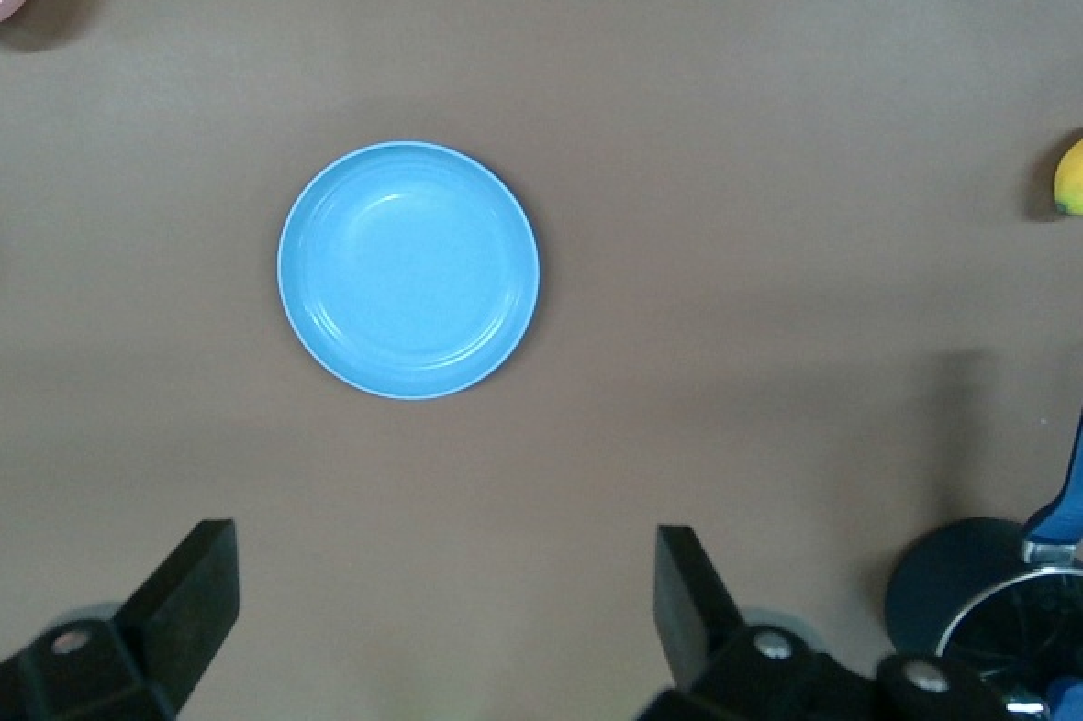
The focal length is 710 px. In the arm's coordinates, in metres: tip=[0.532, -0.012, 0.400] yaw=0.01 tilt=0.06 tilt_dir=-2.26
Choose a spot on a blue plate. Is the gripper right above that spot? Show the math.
Blue plate: at (410, 270)
Where the gripper would land: (499, 278)
Gap right in the image ≈ -0.070 m
Gap up in the image ≈ 0.007 m
Image right, in the arm's axes = (cos(yaw), sin(yaw)) = (cos(0.01), sin(0.01)) = (1.000, 0.010)
Image up, in the arm's axes = (-sin(yaw), cos(yaw)) = (-0.010, 1.000)
Move = gap right * image right + gap up * image up = -0.070 * (1.000, 0.010) + 0.007 * (-0.010, 1.000) = (-0.070, 0.006) m
New position = tip + move = (0.532, -0.012) + (-0.070, 0.006) = (0.462, -0.006) m
Length of the move = sqrt((-0.070)^2 + 0.006^2) = 0.070 m
Lined up (within 0.02 m)? 0.070 >= 0.02, so no
